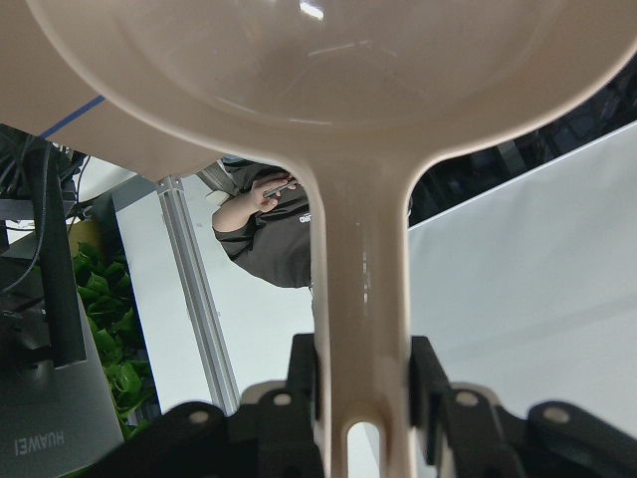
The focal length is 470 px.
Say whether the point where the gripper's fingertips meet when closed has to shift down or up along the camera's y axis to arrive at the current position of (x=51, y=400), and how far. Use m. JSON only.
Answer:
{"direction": "down", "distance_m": 0.190}

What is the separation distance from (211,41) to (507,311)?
168.8cm

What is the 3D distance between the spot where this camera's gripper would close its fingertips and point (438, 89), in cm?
11.5

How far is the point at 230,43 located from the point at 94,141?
0.492 m

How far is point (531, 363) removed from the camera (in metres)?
1.622

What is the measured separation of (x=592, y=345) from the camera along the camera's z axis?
4.980 ft

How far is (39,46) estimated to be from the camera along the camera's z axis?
0.442 m

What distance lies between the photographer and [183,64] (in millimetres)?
186

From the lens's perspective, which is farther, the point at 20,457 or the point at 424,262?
the point at 424,262

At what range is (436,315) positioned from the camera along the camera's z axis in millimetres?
1836

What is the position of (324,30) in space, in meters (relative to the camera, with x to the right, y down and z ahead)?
(-0.001, -0.086, 0.192)

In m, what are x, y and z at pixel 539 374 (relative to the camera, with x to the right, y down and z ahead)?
(0.737, 0.474, 1.604)

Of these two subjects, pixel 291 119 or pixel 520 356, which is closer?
pixel 291 119

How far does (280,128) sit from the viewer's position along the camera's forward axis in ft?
0.625

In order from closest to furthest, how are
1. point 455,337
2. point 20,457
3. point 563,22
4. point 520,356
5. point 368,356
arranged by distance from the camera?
point 368,356 → point 563,22 → point 20,457 → point 520,356 → point 455,337

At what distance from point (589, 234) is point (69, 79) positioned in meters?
1.578

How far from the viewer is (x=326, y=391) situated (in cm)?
14.0

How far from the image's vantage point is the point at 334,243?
0.147m

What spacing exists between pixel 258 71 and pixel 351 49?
0.132ft

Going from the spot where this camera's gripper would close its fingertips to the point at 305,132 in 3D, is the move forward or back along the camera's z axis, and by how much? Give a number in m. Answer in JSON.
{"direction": "forward", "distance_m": 0.025}

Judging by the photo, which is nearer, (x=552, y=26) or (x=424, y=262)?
(x=552, y=26)

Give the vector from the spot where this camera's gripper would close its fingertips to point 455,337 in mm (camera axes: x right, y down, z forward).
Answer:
(482, 342, 1625)

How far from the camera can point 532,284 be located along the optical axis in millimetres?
1642

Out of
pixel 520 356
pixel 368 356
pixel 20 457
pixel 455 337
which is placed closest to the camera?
pixel 368 356

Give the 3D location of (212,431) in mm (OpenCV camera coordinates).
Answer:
(-25, 42, 101)

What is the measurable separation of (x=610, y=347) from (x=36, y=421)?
1.569 meters

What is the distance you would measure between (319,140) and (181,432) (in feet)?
0.349
